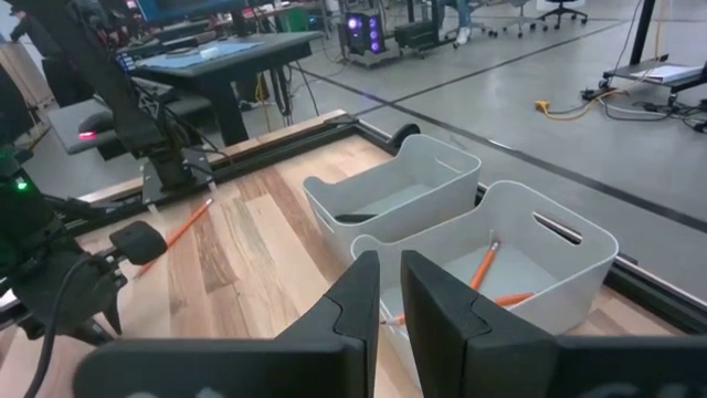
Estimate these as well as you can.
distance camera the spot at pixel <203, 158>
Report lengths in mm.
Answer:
728 mm
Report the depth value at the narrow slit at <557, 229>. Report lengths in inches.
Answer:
13.6 in
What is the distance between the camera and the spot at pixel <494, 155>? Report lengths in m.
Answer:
2.352 m
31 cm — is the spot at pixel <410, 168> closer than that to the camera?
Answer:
No
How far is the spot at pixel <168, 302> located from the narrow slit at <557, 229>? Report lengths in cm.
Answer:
44.2 cm
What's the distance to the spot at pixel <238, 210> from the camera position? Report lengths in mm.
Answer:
587 mm
